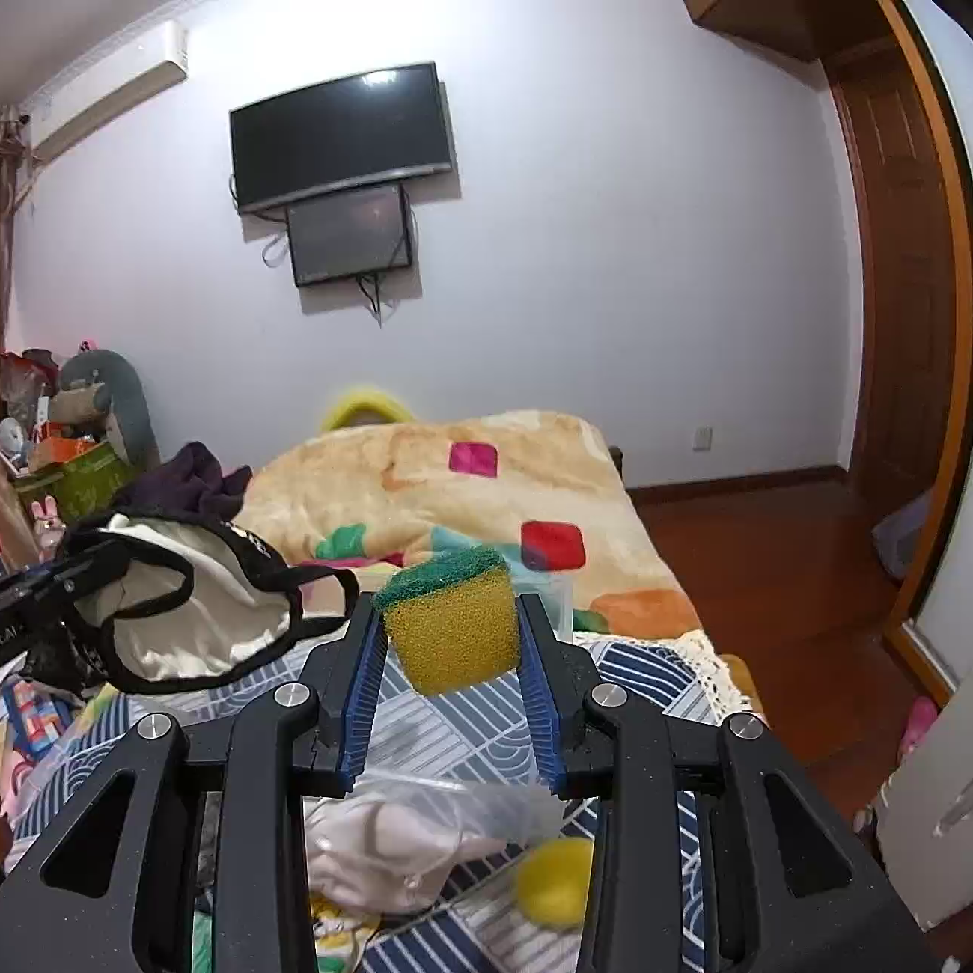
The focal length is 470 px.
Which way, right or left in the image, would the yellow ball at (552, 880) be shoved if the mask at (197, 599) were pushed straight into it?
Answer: right
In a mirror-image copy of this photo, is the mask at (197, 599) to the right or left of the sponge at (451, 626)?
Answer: right
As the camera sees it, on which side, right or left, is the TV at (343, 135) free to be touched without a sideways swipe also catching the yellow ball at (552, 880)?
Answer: left
